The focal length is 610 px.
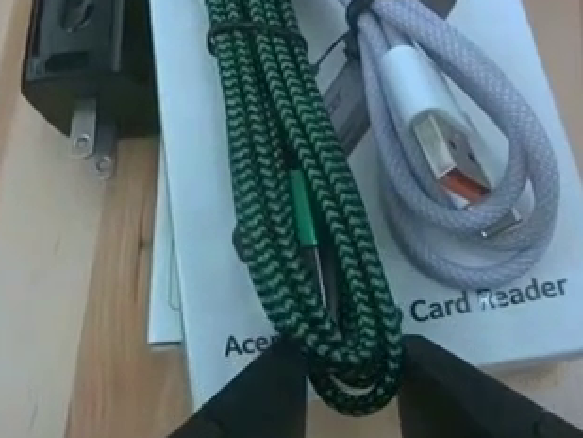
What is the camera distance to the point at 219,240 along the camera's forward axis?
130mm

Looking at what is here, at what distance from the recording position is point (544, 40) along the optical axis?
17.1 cm

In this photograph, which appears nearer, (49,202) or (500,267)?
(500,267)

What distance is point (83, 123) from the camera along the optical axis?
16.2cm

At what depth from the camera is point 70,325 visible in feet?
0.537

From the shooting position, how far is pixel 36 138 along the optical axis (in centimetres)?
18.6

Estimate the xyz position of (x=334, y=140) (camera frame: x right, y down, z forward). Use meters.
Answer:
(0.008, -0.014, 0.115)

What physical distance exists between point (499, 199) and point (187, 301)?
0.065 meters

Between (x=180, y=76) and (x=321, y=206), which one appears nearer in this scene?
(x=321, y=206)

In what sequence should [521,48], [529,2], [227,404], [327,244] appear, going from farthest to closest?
[529,2], [521,48], [327,244], [227,404]

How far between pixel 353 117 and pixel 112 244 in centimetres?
7.9

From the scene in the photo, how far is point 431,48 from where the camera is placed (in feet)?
0.379

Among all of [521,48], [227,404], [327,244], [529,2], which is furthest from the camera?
[529,2]

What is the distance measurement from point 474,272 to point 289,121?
0.045 metres

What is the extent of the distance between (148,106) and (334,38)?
0.056 metres

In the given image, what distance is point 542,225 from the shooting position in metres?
0.112

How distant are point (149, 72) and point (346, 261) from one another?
0.275 feet

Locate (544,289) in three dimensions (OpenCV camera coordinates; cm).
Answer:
(4.9, 1.4, 11.7)

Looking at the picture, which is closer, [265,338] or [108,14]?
[265,338]

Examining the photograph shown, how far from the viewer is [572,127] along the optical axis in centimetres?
16.1

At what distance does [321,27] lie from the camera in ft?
0.458

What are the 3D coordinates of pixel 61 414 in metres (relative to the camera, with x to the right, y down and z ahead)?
(-0.060, 0.051, 0.156)

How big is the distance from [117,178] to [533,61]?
0.371 feet
